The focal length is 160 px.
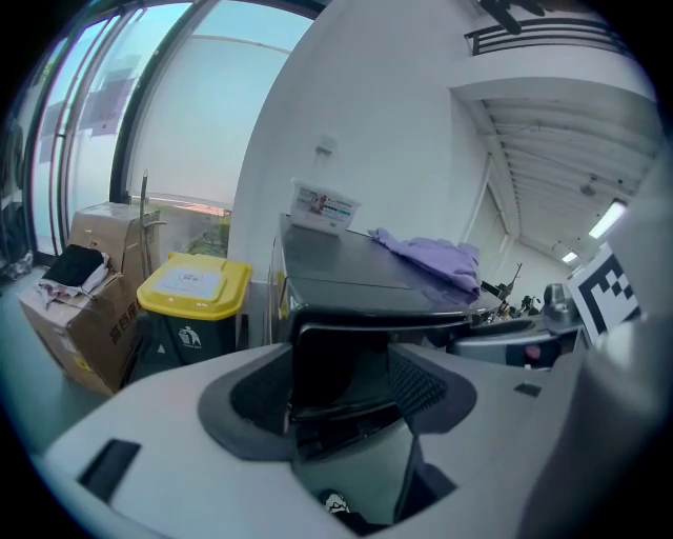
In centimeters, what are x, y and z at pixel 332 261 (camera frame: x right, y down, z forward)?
(-0.5, -0.6, 14.5)

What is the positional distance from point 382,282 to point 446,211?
1.665m

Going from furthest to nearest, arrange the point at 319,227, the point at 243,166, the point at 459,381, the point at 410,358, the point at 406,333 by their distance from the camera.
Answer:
the point at 243,166, the point at 319,227, the point at 406,333, the point at 410,358, the point at 459,381

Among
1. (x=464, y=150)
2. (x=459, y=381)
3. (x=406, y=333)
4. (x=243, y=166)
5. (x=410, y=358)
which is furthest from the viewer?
(x=464, y=150)

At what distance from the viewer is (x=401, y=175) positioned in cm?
96.1

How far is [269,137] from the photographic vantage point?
22.87 inches

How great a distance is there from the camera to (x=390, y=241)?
0.471 metres

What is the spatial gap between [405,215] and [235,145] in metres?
1.245

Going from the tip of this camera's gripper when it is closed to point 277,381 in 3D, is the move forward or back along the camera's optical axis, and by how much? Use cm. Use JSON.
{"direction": "back", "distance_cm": 4.1}

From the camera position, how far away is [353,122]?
0.695 m

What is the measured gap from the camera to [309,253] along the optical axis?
0.481ft

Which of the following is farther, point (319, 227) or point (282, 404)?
point (319, 227)

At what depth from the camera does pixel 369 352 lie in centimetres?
9.9

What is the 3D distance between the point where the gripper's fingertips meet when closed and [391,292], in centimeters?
5.2

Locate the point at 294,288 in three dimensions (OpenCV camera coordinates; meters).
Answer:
(-0.028, 0.014, 0.097)

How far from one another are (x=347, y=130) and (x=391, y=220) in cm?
65.4

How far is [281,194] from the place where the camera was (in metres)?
0.730

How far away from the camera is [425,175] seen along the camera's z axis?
1.041m

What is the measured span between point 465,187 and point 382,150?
1220mm

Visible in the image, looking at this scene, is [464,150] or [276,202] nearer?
[276,202]

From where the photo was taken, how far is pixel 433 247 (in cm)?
33.8

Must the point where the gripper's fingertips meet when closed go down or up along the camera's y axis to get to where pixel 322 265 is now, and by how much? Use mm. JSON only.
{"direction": "up", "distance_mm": 55}

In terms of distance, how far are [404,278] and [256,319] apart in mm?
907

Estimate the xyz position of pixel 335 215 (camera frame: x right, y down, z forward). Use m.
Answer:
(-0.006, -0.114, 0.336)

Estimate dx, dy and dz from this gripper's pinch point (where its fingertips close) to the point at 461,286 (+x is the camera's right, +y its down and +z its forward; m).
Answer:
(0.228, -0.016, 0.150)

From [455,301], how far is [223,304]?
56.7cm

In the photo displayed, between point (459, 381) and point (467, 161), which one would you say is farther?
point (467, 161)
